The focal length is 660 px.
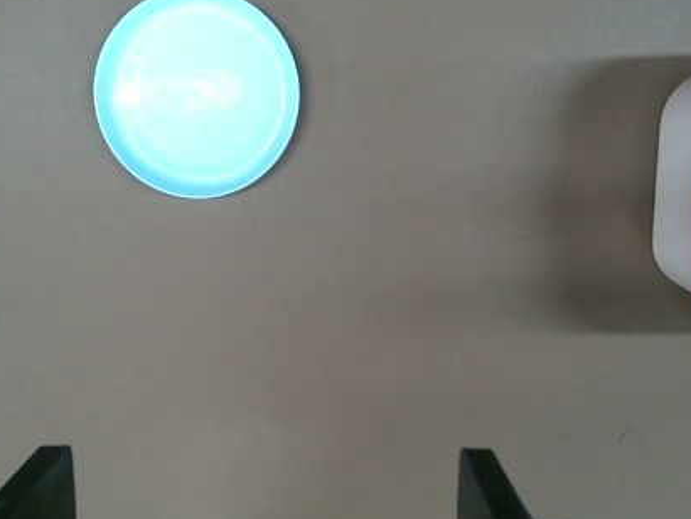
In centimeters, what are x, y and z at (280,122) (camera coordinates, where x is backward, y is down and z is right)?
(-58.5, -12.4, -5.9)

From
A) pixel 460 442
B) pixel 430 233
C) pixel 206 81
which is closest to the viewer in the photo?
pixel 206 81

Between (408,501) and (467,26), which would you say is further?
(408,501)

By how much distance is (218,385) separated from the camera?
2.122ft

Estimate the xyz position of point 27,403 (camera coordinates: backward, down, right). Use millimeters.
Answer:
(-646, 146, -322)

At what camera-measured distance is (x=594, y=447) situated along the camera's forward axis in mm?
670

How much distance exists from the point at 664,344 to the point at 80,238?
57.4cm

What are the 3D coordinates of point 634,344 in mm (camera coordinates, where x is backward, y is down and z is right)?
(-649, 82, 278)

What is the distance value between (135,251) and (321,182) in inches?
7.49

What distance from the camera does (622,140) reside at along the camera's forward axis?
0.609m

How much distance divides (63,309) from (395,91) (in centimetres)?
38.2

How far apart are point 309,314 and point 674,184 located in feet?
1.116

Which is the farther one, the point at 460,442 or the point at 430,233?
the point at 460,442

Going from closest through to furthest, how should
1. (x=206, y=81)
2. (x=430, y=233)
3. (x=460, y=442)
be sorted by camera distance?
(x=206, y=81), (x=430, y=233), (x=460, y=442)

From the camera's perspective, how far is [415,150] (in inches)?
23.86

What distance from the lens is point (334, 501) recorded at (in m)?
0.675

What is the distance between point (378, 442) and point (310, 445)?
68 mm

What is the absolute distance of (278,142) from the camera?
58.8cm

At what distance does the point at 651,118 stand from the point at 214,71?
39.9 cm

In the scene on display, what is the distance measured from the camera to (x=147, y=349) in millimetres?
638

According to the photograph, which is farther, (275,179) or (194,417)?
(194,417)

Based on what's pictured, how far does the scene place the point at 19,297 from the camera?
2.047 feet

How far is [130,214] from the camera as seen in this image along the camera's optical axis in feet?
2.003
